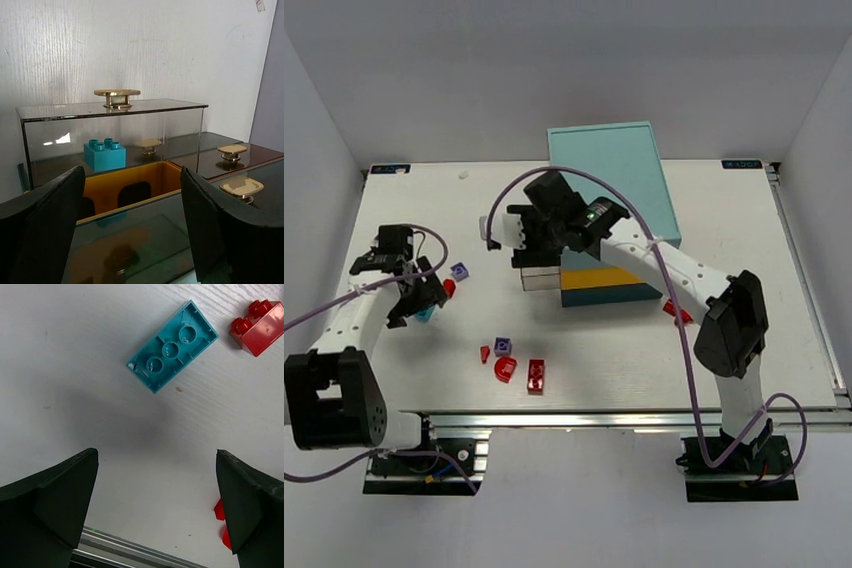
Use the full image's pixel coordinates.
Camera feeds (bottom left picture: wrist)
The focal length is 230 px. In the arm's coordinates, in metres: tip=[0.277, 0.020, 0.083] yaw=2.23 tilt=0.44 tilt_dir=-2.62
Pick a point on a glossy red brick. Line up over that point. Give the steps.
Glossy red brick: at (262, 327)
Going straight down, the gripper lands at: (154, 412)
Offset right in the picture: about 0.073 m
Offset up in the picture: about 0.073 m
Picture right, in the arm's axes = (cos(yaw), sin(yaw)) = (cos(2.23), sin(2.23)) = (-0.612, 0.790)
Picture up, in the arm's axes = (-sin(yaw), cos(yaw)) = (-0.790, -0.612)
Move = offset right * picture right + offset up * picture up = 0.073 * (-0.612, 0.790) + 0.073 * (-0.790, -0.612) = (-0.102, 0.013) m
Goal = tip + move = (0.277, 0.020) + (-0.102, 0.013) = (0.175, 0.033) m
Length of the move = sqrt((-0.102)^2 + 0.013^2) = 0.103 m
Lined up already (within 0.02 m)? 0.103 >= 0.02, so no
